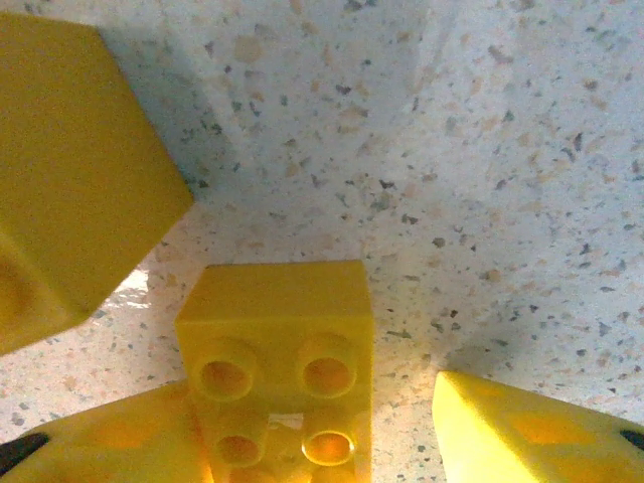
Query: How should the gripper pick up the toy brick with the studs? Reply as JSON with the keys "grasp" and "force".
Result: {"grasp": "close on two opposite flat sides", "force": "gentle but firm"}
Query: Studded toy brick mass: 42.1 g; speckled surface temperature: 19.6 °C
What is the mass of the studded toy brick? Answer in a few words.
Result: 42.1 g
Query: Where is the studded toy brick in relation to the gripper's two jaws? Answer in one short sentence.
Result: The studded toy brick is between the two jaws.
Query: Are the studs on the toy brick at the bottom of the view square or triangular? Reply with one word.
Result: Round
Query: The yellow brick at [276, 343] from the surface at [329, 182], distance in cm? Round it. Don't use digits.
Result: Three centimetres.
